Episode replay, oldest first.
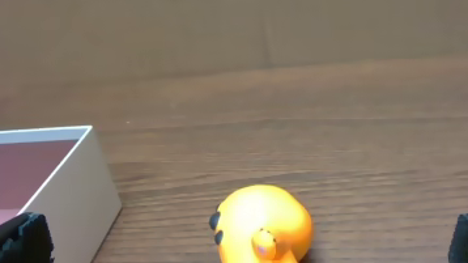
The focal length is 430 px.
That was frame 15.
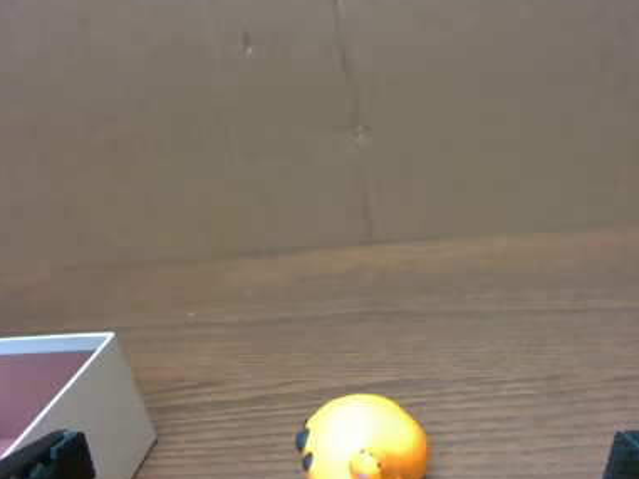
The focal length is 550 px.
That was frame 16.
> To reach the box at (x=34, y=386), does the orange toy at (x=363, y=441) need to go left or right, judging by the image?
Left.
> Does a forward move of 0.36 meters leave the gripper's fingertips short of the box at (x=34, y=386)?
No.
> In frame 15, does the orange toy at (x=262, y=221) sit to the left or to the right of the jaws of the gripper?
Right.
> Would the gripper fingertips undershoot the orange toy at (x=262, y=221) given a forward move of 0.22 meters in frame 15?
No.
